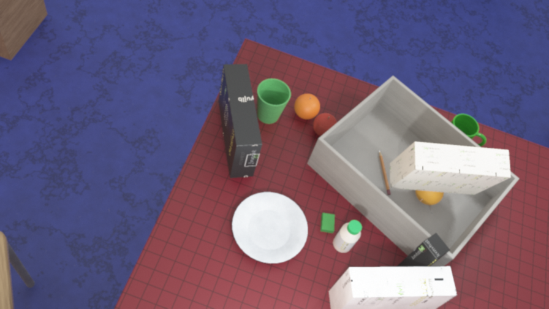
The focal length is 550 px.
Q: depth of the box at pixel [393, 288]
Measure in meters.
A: 1.08
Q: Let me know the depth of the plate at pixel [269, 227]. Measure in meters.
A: 1.28
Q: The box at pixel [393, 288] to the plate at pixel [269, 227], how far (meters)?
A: 0.33
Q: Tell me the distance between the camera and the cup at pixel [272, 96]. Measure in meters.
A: 1.43
